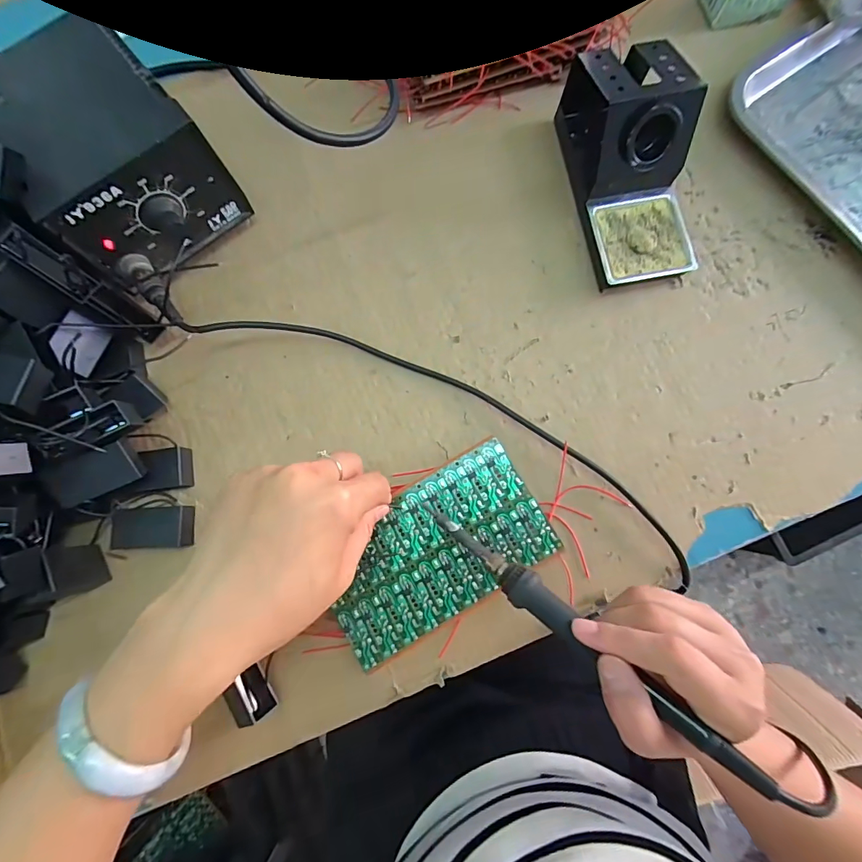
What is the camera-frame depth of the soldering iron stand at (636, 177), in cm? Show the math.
Opposite edges: (606, 48), (654, 280)
Physical span across the view ≈ 17.6 cm
Span in the image = √((654 - 606)² + (280 - 48)²) = 237 px
Focal length ≈ 420 px
Distance = focal length · physical span / span in the image = 420 · 17.6 / 237 = 31.2 cm
